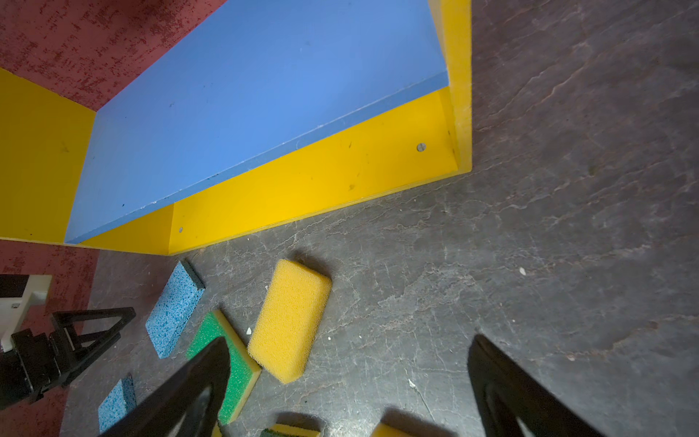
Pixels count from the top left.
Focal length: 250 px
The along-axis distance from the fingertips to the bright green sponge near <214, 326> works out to 17.2cm.
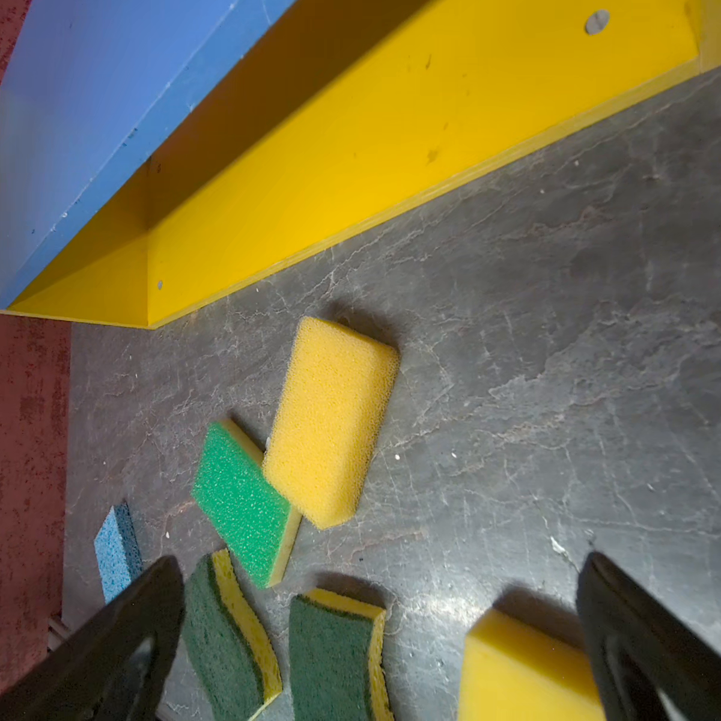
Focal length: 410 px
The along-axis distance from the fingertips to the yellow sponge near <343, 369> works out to 15.2cm.
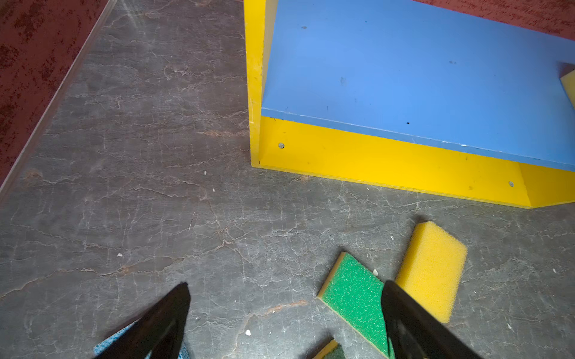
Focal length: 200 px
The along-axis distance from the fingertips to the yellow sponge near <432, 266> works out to 14.1cm.
